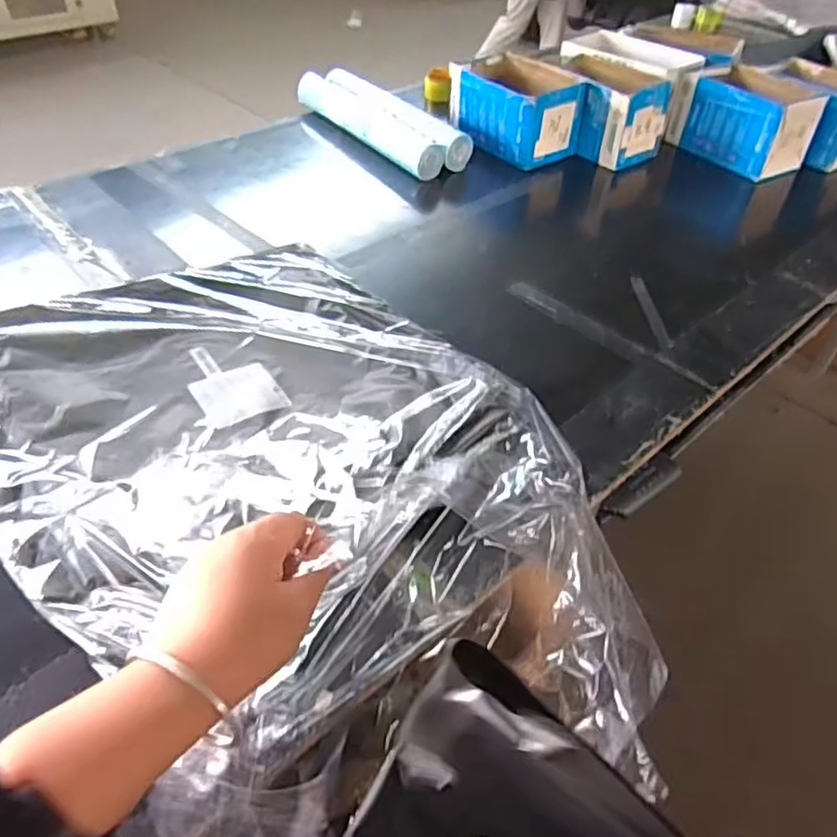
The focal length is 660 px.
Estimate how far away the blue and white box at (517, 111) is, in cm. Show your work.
Edges: (449, 109), (581, 109)
Actual span: about 31.0 cm
Span in pixels = 581 - 449 = 132 px
Depth = focal length * actual span / span in pixels = 660 * 31.0 / 132 = 155.0 cm
